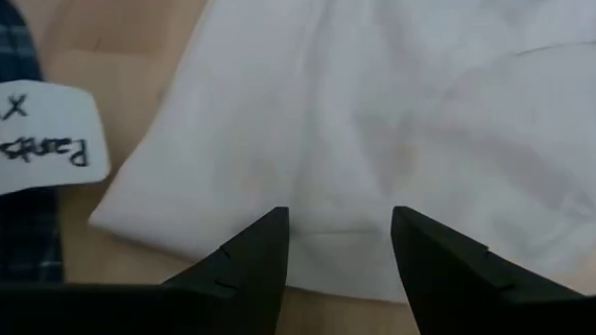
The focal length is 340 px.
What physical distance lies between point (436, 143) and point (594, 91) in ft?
0.282

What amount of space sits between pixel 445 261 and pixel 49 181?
102 mm

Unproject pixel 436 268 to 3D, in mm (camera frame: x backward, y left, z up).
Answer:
(-73, -30, -22)

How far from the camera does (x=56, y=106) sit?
0.101m

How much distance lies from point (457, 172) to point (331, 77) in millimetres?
63

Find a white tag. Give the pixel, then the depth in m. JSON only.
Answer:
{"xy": [26, 141], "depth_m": 0.093}

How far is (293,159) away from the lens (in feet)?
0.414

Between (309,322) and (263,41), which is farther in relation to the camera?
(263,41)

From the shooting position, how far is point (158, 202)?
0.374ft

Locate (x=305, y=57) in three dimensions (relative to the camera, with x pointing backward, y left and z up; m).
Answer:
(-0.145, -0.003, 0.047)

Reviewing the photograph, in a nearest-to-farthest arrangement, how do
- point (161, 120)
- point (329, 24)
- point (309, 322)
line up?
point (309, 322) < point (161, 120) < point (329, 24)

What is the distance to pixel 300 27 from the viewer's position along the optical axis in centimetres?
15.2

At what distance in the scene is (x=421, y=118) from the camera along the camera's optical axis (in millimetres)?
138

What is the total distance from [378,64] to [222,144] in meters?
0.076

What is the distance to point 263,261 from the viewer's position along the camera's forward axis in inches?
2.86

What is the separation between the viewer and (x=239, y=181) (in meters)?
0.121

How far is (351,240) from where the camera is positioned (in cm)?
11.6
